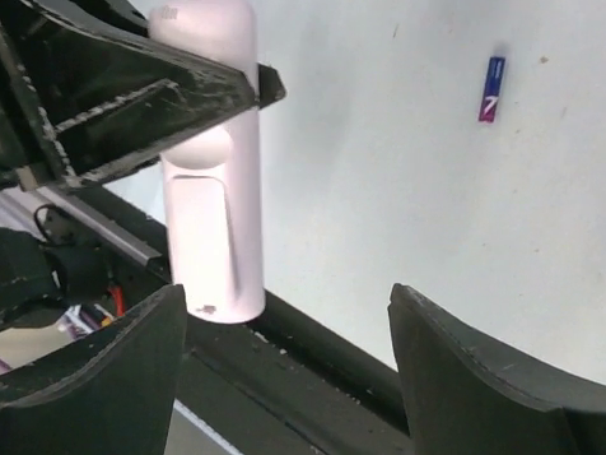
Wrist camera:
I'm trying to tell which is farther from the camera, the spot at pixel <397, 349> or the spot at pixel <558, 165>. the spot at pixel <558, 165>
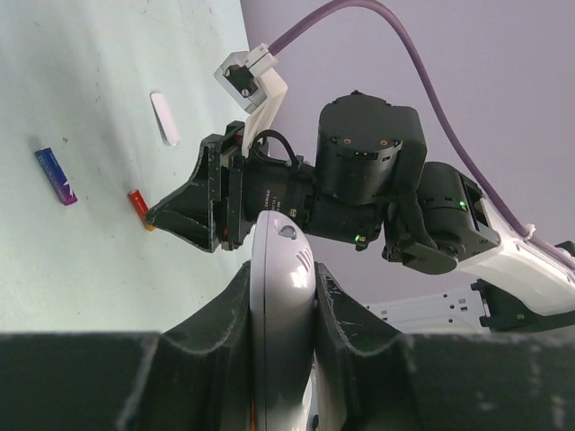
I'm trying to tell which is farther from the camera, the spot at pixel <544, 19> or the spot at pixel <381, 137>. the spot at pixel <544, 19>
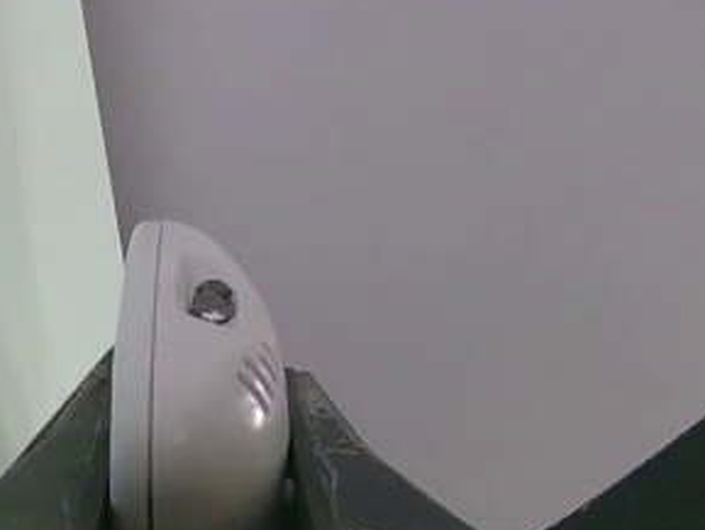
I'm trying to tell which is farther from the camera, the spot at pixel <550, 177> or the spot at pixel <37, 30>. the spot at pixel <550, 177>
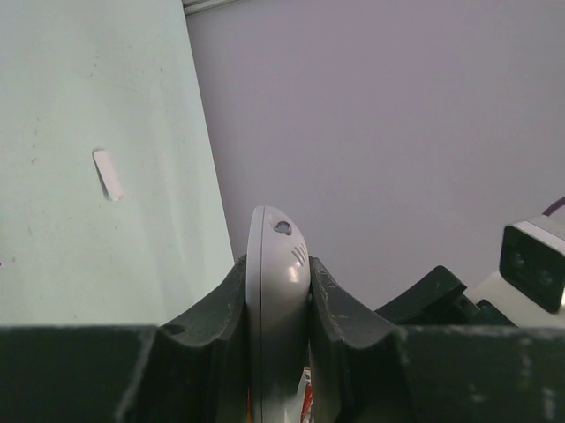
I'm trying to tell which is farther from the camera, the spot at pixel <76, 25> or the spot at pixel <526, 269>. the spot at pixel <76, 25>
